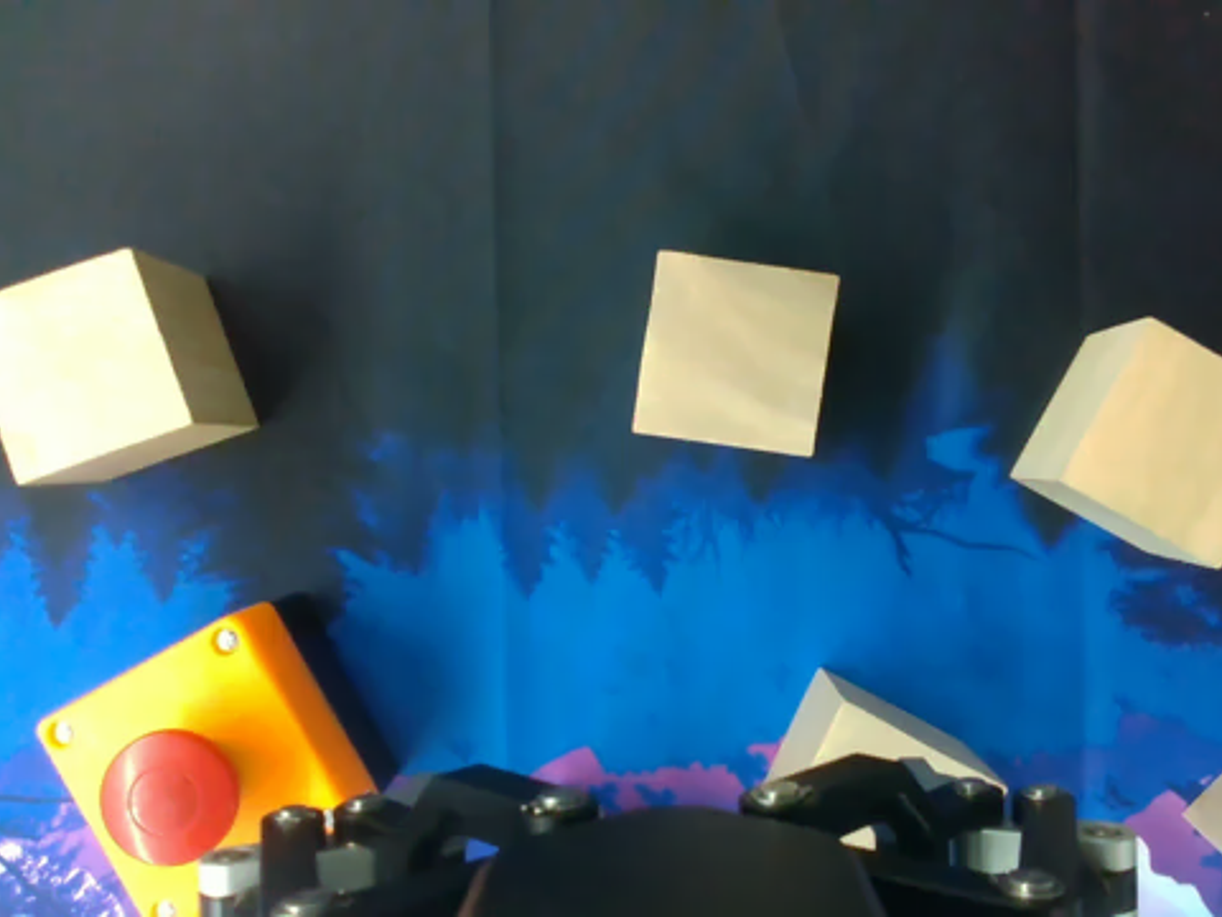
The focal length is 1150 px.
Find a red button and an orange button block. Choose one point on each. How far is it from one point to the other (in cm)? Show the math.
Red button: pixel (169, 788), depth ~ 33.2 cm
Orange button block: pixel (204, 742), depth ~ 33.5 cm
Gap in the image plane ~ 1.5 cm
Depth gap = 33.5 - 33.2 = 0.3 cm
Total distance = sqrt(gap in the image plane**2 + depth gap**2) = sqrt(1.5**2 + 0.3**2) = 1.5 cm
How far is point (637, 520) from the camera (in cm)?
42.1
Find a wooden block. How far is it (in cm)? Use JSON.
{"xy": [98, 345], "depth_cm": 35.7}
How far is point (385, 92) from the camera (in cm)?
41.9
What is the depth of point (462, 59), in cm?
41.9
